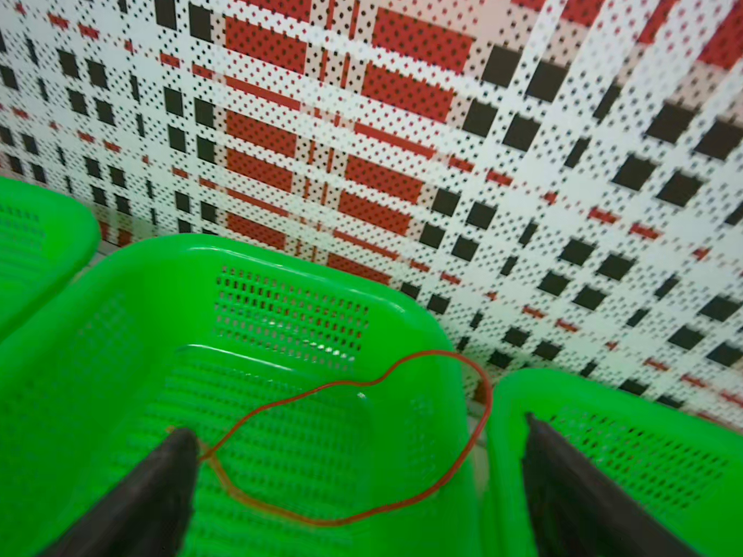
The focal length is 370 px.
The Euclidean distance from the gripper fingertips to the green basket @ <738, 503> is 35.9 centimeters.
